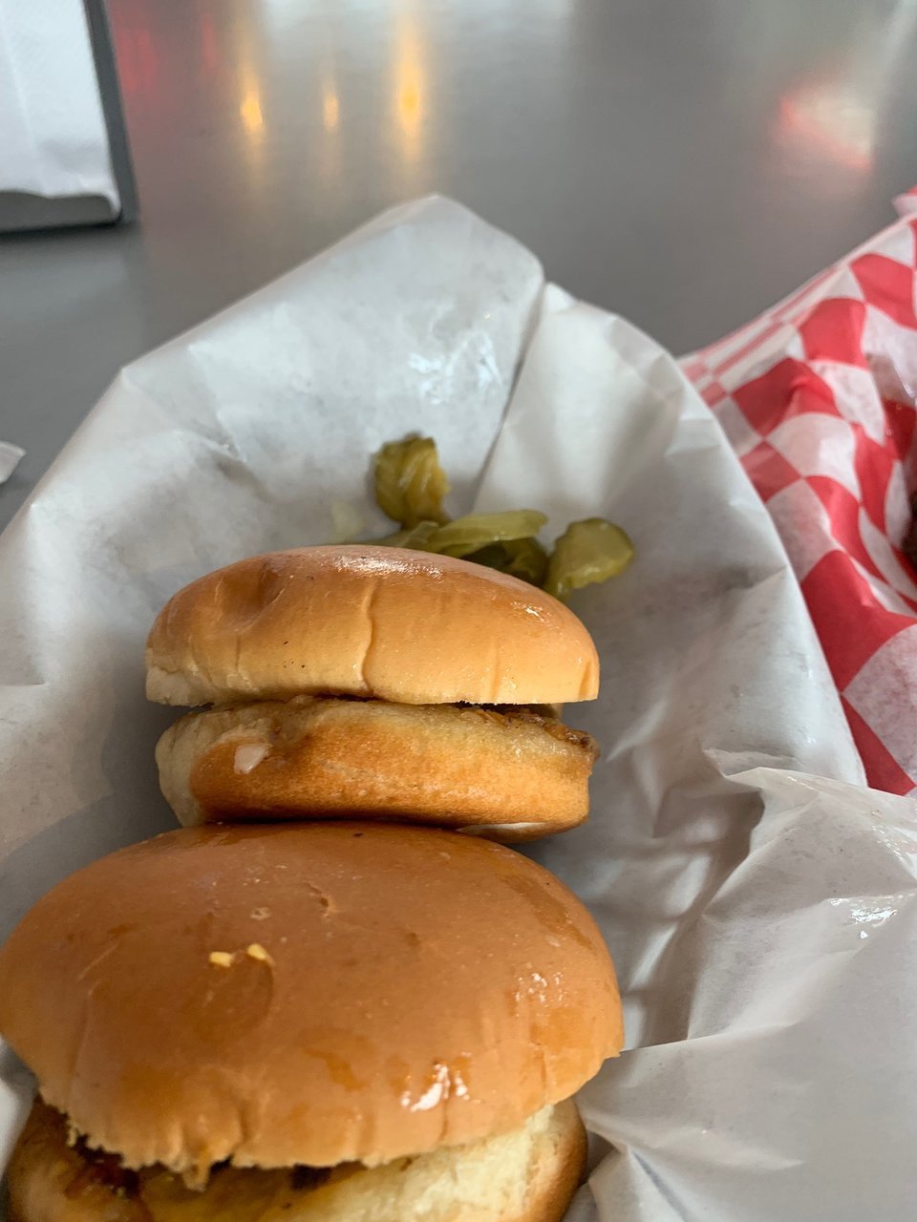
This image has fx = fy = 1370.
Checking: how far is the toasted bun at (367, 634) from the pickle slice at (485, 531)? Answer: Roughly 8.5 centimetres
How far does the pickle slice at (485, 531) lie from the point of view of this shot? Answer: Roughly 31.1 centimetres
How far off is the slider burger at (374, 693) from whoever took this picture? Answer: Roughly 23.5 centimetres
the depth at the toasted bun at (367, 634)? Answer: Roughly 23.2 centimetres
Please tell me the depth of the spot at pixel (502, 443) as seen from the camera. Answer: Roughly 35.5 centimetres
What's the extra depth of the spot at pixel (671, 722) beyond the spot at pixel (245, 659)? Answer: Roughly 5.4 centimetres
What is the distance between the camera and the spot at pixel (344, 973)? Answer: Roughly 20.0 centimetres
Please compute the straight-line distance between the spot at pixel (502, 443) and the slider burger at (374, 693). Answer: Roughly 13.6 centimetres
